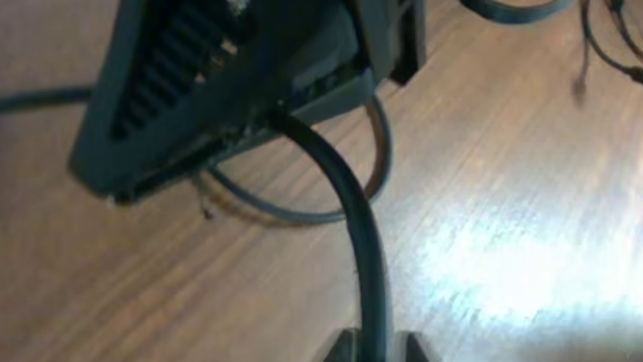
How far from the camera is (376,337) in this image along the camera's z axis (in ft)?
0.306

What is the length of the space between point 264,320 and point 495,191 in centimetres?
20.2

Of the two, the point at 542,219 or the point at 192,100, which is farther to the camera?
the point at 542,219

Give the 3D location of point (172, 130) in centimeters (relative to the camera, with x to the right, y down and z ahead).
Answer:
(-3.7, -1.3, 13.2)

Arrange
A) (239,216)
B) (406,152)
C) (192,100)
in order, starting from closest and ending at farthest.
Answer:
(192,100) → (239,216) → (406,152)

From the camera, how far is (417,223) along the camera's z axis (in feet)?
1.093

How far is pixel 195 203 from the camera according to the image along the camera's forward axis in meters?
0.281

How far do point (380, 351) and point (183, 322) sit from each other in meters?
0.186

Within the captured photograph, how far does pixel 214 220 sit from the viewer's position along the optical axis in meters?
0.281

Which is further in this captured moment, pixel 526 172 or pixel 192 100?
pixel 526 172

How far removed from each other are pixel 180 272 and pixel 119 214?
41 mm

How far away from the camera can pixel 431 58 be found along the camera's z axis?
0.396 m

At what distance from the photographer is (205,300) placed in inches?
10.39

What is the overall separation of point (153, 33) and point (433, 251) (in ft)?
0.784

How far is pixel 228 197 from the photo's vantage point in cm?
28.9

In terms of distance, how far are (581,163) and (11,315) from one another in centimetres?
41.8

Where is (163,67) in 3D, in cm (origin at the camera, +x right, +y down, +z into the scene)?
(-4.2, -3.0, 14.1)

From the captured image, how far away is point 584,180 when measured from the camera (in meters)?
0.422

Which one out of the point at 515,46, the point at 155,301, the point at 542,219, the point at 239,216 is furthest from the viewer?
the point at 515,46

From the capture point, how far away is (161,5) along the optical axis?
5.46 inches

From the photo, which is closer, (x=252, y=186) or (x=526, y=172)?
(x=252, y=186)

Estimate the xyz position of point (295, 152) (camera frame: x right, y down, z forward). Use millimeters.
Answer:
(-15, -18, 316)

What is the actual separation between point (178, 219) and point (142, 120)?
5.59 inches
